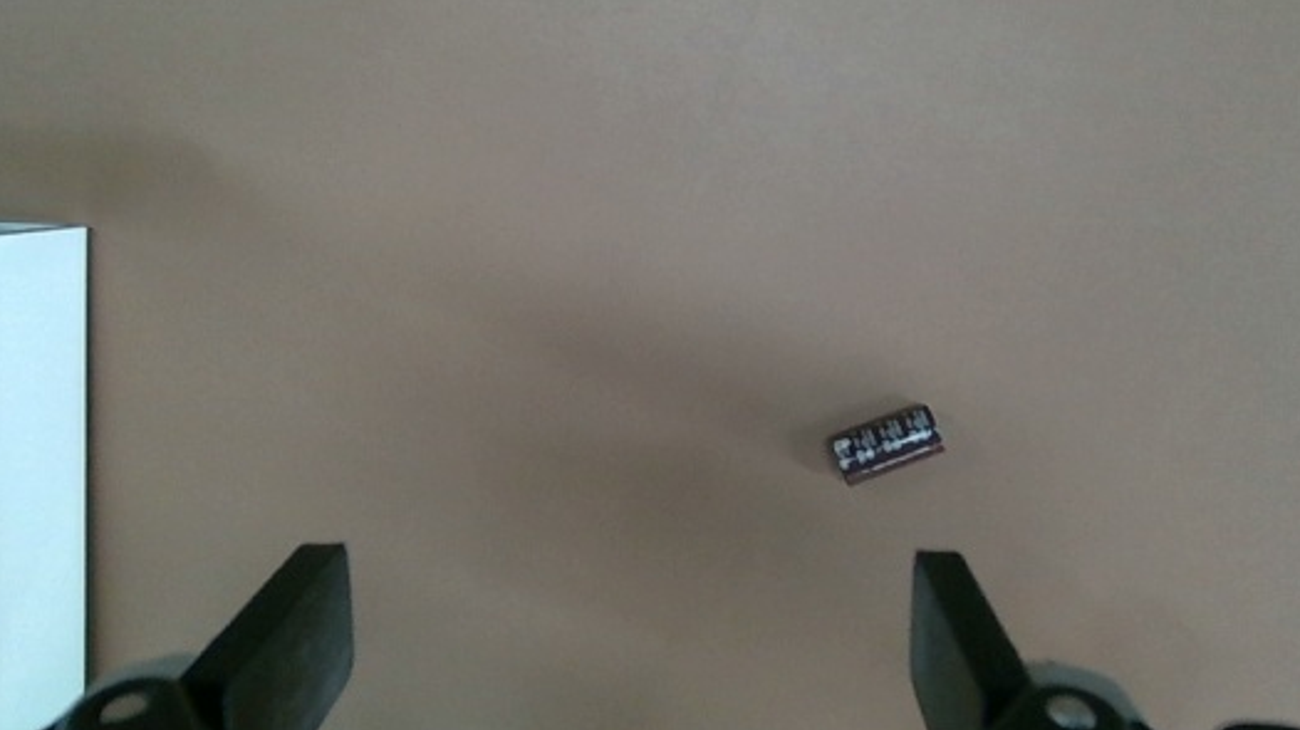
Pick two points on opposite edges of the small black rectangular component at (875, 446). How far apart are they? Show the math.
Actual size: about 6.0 cm
Opposite edges: (836, 461), (933, 426)
Size in the image = sqrt((933 - 836)^2 + (461 - 426)^2) = 103 px
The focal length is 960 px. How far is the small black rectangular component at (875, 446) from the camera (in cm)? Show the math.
Distance = focal length * actual size / size in the image = 960 * 6.0 / 103 = 55.9 cm
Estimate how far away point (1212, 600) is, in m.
0.580
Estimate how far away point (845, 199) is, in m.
0.568
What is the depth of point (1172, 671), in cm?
58.4
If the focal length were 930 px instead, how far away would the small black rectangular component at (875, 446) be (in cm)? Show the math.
Distance = focal length * actual size / size in the image = 930 * 6.0 / 103 = 54.2 cm
